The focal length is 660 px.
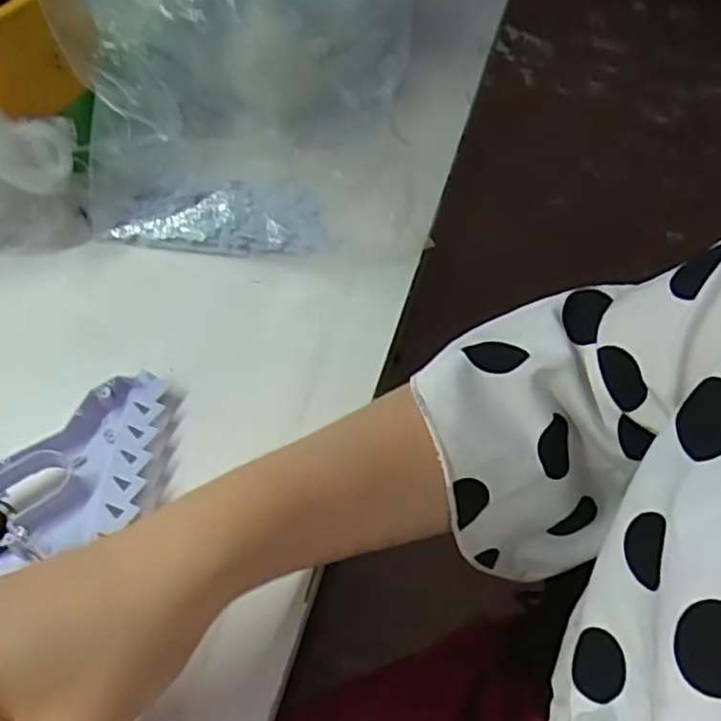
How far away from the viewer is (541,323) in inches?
12.55

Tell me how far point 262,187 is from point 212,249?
0.058 metres

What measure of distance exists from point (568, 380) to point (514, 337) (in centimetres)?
3.6

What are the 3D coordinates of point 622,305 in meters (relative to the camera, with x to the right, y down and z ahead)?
(0.121, -0.025, 0.310)

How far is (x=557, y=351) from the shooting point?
0.302 meters

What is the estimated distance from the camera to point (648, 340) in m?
0.290

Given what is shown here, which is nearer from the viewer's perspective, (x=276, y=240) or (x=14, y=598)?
(x=14, y=598)

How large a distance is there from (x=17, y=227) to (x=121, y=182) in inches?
2.78

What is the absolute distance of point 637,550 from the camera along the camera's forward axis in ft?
0.922

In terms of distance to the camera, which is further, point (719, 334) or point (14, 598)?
point (719, 334)

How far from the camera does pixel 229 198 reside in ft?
1.383

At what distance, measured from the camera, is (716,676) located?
22.2 cm

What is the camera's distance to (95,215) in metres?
0.431

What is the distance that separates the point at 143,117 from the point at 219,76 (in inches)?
2.40

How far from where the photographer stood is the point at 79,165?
0.444m

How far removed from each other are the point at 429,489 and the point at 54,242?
0.986 feet

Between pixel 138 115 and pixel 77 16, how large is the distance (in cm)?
6.4

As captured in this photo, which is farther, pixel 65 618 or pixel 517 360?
pixel 517 360

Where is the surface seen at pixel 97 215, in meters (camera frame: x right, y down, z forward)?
(-0.172, -0.094, 0.432)

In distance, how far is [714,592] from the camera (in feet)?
0.749

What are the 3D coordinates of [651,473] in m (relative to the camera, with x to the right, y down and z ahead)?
(0.122, 0.048, 0.277)

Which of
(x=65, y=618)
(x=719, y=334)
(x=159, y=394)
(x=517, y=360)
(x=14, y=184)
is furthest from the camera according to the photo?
(x=14, y=184)

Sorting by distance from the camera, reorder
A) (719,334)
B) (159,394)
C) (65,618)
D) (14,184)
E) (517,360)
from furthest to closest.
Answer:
1. (14,184)
2. (159,394)
3. (517,360)
4. (719,334)
5. (65,618)
